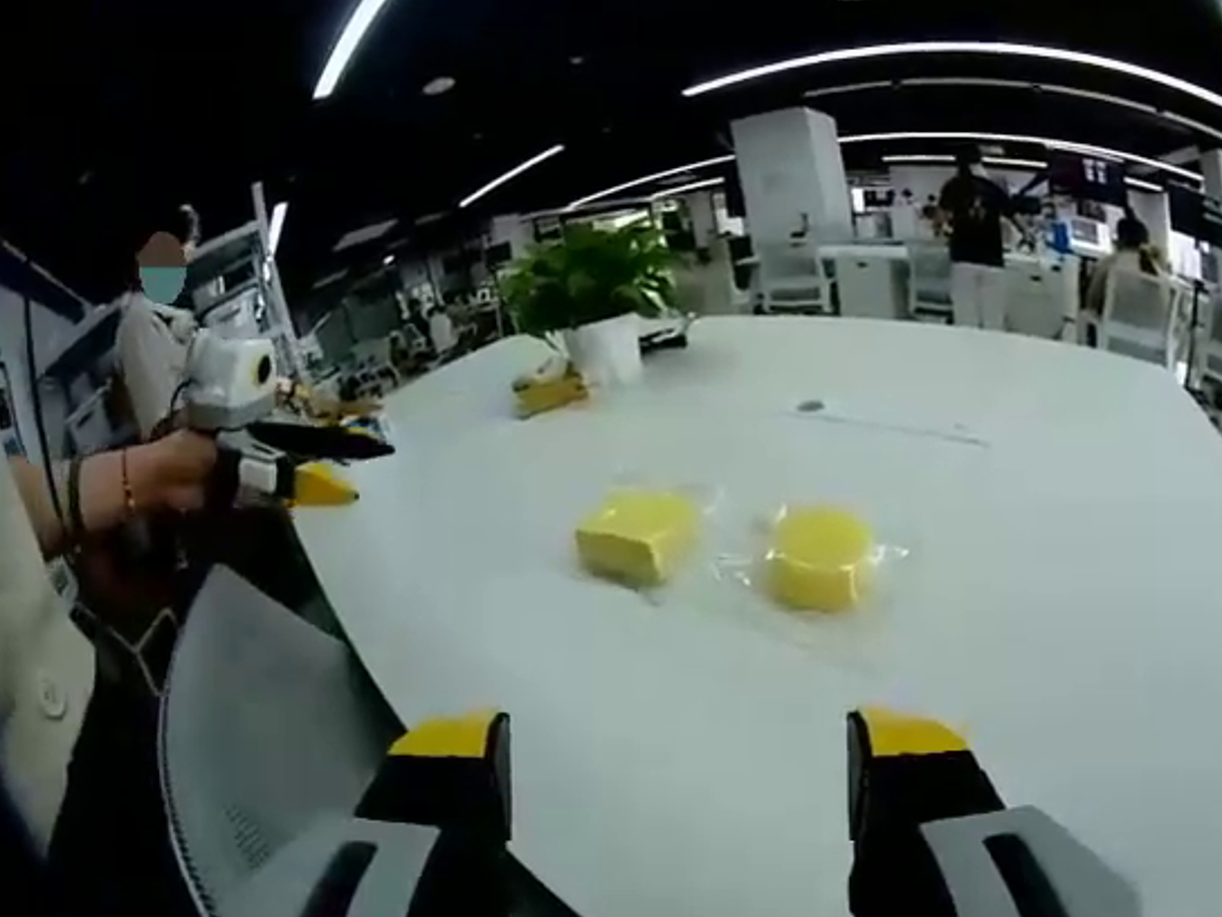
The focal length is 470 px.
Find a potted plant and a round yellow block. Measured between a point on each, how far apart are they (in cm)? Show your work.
Potted plant: at (580, 291), depth: about 74.6 cm
Round yellow block: at (821, 560), depth: about 31.7 cm
Difference across the image: about 49.0 cm
Depth difference = 74.6 - 31.7 = 42.9 cm
Total distance = sqrt(difference across the image^2 + depth difference^2) = sqrt(49.0^2 + 42.9^2) = 65.1 cm
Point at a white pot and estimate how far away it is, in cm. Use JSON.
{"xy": [600, 347], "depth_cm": 85.2}
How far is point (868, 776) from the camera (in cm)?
7.4
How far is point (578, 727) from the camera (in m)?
0.280
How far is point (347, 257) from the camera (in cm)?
416.7
